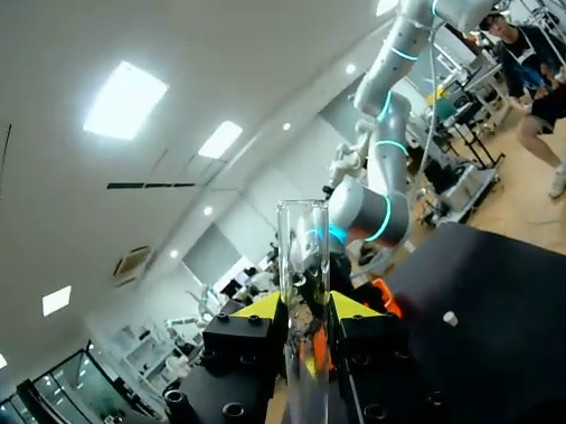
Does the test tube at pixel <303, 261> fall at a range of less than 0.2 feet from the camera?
No.

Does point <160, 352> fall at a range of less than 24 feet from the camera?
Yes.

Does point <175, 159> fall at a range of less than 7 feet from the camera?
No.

